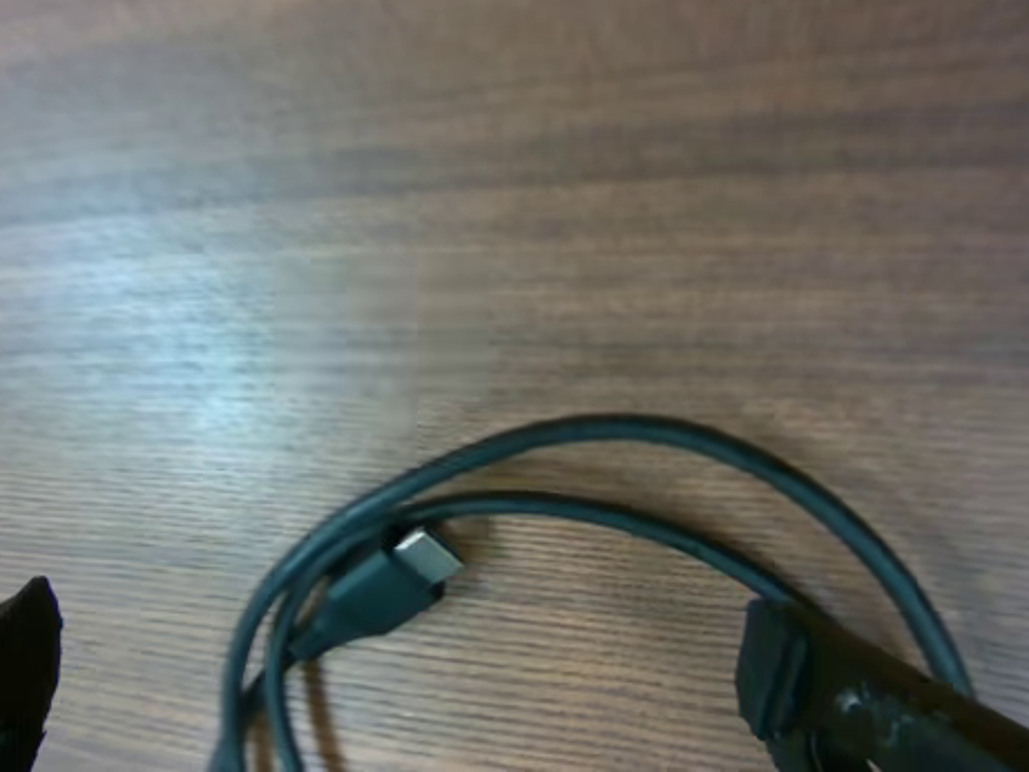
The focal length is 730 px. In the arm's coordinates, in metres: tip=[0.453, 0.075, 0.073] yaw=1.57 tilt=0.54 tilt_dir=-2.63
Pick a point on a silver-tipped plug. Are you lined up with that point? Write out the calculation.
Silver-tipped plug: at (425, 556)
Going straight down, the gripper lands at: (508, 527)
Error right in the image ≈ -0.018 m
Error up in the image ≈ -0.006 m
Image right, in the arm's axes = (cos(yaw), sin(yaw)) = (cos(1.57), sin(1.57)) = (0.001, 1.000)
Image up, in the arm's axes = (-sin(yaw), cos(yaw)) = (-1.000, 0.001)
Move = error right * image right + error up * image up = -0.018 * (0.001, 1.000) + (-0.006) * (-1.000, 0.001) = (0.006, -0.018) m
Goal = tip + move = (0.453, 0.075) + (0.006, -0.018) = (0.459, 0.057) m
Distance to move = sqrt(0.006^2 + (-0.018)^2) = 0.019 m
Lined up (within 0.02 m)? 0.019 < 0.02, so yes
